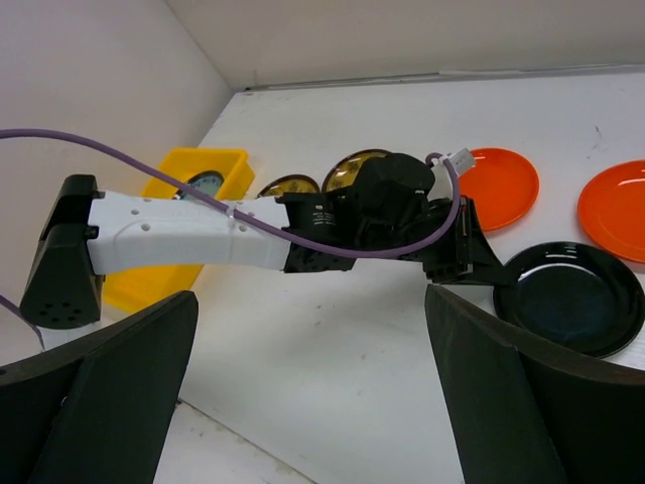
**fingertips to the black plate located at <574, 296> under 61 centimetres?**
yes

